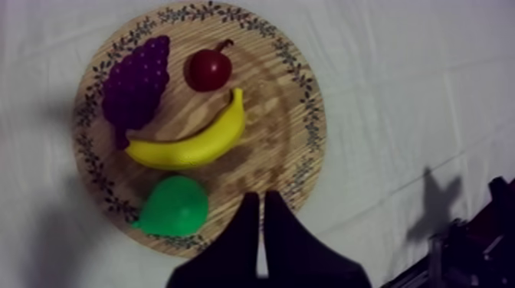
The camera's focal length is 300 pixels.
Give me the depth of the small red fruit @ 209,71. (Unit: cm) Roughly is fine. 32 cm.
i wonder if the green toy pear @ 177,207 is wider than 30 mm Yes.
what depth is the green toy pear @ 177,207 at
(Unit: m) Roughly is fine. 0.30 m.
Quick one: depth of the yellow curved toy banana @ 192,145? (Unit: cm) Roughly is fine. 33 cm.
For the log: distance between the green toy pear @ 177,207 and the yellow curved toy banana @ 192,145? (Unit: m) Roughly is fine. 0.07 m.
